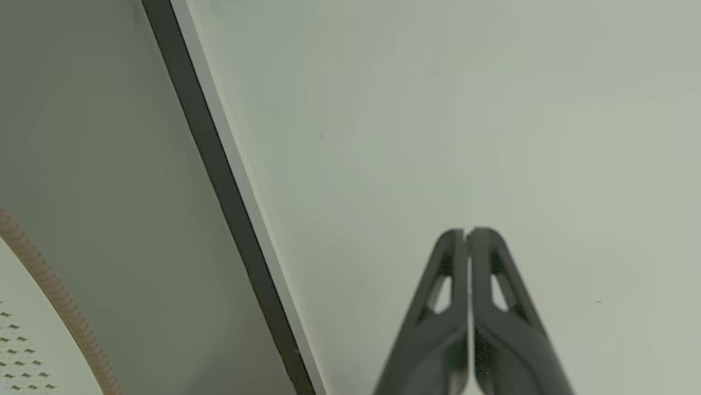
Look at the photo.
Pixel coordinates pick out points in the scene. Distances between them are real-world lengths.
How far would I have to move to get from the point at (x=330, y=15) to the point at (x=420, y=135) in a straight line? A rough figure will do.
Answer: 20 centimetres
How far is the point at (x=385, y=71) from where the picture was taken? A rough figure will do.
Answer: 71 centimetres
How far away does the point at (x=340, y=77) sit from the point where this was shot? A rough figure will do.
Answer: 73 centimetres
